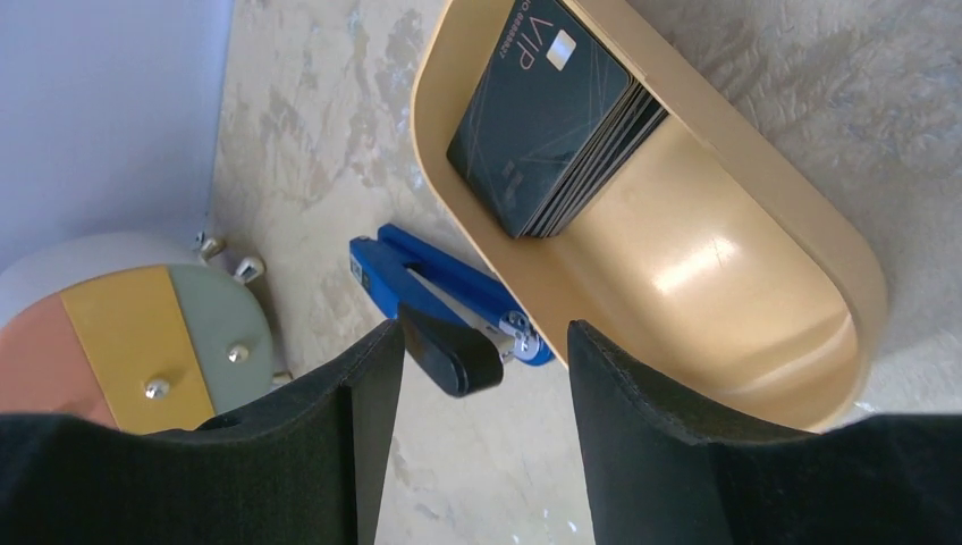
(1) Tell me whether the jaws would still fall short of the oval tray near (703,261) once pushed 4 inches along their axis.
Solution: no
(2) Where does the oval tray sit, left or right, with respect to the gripper?
Solution: right
(3) Forward gap along the tool axis between gripper tips and the stacked credit cards? I need it in inches. Roughly is fine.
Solution: 3
(4) Which side of the fingers is the stacked credit cards on, and how far over? I need it in inches. Roughly is fine.
Solution: right 1
